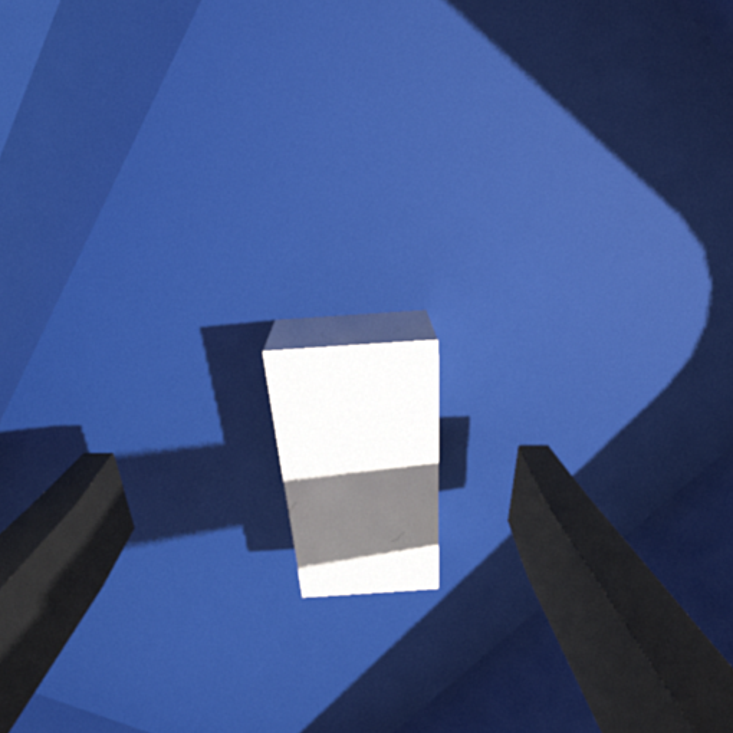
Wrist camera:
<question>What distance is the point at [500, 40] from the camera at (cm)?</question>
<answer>Close to 8.9 cm.</answer>
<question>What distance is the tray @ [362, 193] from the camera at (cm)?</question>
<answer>Close to 9.9 cm.</answer>
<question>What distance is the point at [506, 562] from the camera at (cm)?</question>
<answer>Close to 13.9 cm.</answer>
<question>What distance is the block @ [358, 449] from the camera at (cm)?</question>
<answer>Close to 10.3 cm.</answer>
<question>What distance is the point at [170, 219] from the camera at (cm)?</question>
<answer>Close to 10.0 cm.</answer>
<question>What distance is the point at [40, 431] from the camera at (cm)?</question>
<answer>Close to 11.9 cm.</answer>
